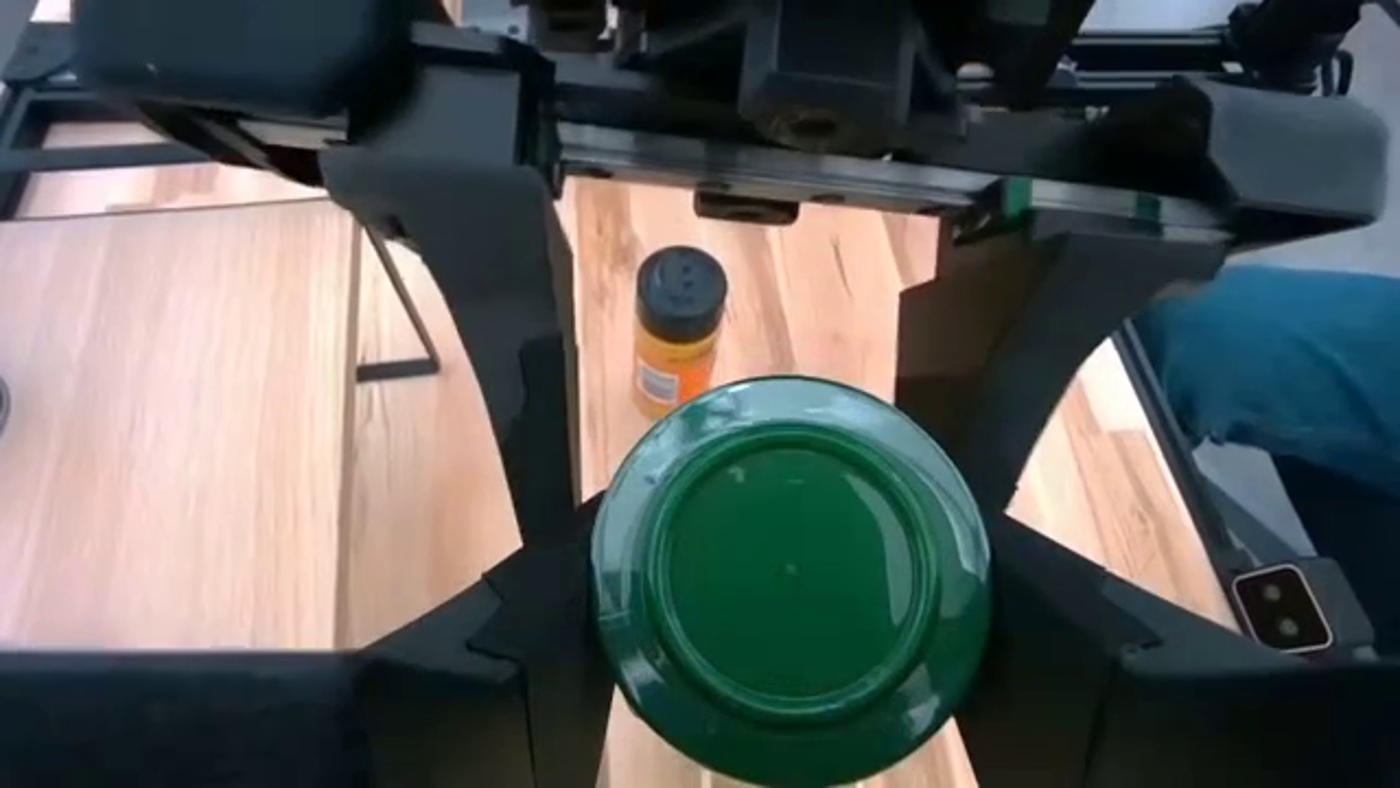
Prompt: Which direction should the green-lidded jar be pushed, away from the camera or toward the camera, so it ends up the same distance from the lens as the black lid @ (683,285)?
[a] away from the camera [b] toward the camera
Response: a

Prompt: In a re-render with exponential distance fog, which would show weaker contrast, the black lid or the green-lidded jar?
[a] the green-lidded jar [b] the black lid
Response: b

